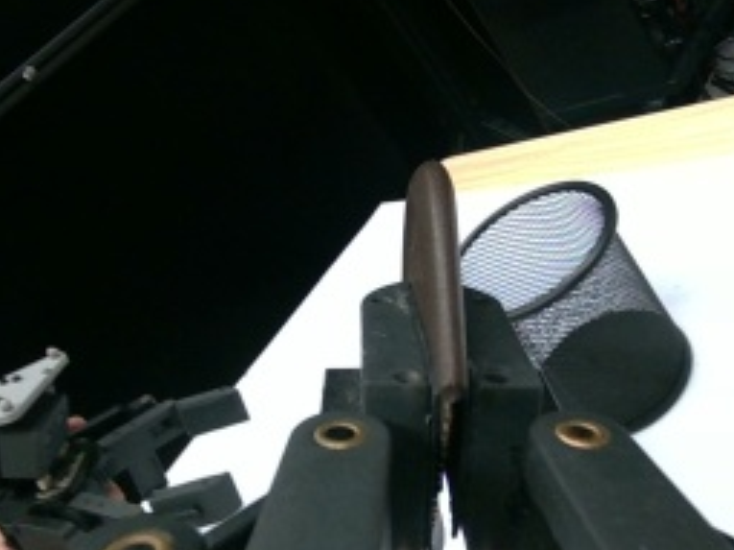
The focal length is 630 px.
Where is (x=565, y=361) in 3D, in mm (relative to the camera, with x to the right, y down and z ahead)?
(88, 39, 275)

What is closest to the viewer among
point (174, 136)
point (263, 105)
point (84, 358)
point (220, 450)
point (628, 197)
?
point (628, 197)

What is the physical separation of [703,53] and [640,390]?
1632 millimetres

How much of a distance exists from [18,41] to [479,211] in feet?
3.191

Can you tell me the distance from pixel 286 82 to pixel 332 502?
4.866 feet

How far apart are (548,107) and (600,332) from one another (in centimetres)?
163.5

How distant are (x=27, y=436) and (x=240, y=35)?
1.229m

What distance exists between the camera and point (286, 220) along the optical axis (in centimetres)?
145.9

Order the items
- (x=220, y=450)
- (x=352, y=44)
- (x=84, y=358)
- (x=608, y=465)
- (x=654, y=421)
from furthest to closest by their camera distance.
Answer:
(x=352, y=44) > (x=84, y=358) > (x=220, y=450) > (x=654, y=421) > (x=608, y=465)

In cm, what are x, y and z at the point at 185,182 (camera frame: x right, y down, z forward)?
(-37.6, -19.0, 130.9)

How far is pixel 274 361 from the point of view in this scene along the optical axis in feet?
1.948

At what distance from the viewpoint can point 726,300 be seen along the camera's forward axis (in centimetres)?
31.6

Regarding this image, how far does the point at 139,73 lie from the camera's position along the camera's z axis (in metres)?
1.243

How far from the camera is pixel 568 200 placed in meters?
0.304

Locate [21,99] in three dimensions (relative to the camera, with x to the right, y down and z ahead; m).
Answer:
(-0.608, -0.308, 1.112)

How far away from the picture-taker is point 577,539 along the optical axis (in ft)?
0.199

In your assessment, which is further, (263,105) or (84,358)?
(263,105)

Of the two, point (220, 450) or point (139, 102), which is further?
point (139, 102)

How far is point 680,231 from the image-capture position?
1.226ft

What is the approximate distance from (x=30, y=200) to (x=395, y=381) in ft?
4.009

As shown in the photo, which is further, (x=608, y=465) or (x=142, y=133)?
(x=142, y=133)

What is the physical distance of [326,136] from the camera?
1.531 m

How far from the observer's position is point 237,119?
1380mm
